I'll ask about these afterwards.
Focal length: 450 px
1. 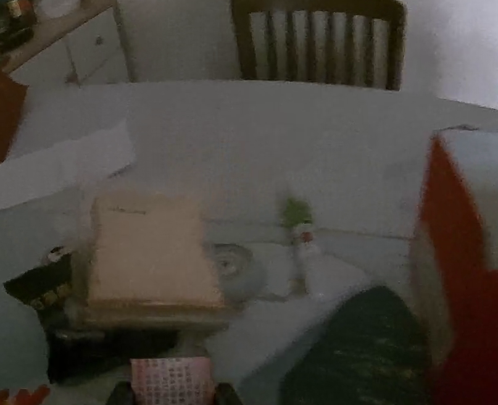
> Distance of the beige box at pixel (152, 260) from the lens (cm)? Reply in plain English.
Looking through the camera, the beige box at pixel (152, 260) is about 27.0 cm away.
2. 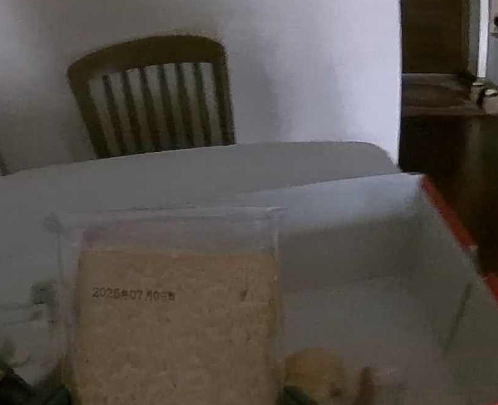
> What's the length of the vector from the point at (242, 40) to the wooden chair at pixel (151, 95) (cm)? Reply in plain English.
The actual distance between the point at (242, 40) and the wooden chair at pixel (151, 95) is close to 29.7 cm.
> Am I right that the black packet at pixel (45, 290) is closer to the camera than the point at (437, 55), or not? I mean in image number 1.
yes
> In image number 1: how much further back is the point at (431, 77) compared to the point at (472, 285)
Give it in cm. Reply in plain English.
The depth of the point at (431, 77) exceeds that of the point at (472, 285) by 97.9 cm.
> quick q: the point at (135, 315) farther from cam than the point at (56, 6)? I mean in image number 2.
no
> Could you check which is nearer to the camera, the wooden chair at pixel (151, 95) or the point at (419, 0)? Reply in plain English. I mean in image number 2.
Weighing the wooden chair at pixel (151, 95) against the point at (419, 0) for camera distance, the nearer is the wooden chair at pixel (151, 95).
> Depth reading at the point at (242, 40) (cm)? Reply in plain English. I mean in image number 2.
From where the picture was taken, the point at (242, 40) is about 121.2 cm away.
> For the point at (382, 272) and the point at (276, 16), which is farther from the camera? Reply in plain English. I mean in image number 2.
Between the point at (276, 16) and the point at (382, 272), the one that lies farther from the camera is the point at (276, 16).
